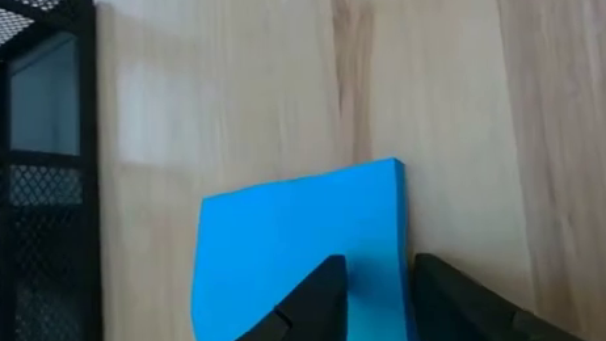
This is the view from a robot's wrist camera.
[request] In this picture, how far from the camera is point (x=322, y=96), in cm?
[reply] 13.0
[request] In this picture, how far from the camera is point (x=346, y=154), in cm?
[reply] 12.2
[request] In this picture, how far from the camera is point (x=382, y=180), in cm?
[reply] 11.0
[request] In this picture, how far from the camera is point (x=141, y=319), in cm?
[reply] 17.3
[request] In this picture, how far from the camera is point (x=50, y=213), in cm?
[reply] 18.3
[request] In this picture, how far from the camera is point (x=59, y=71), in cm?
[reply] 22.5
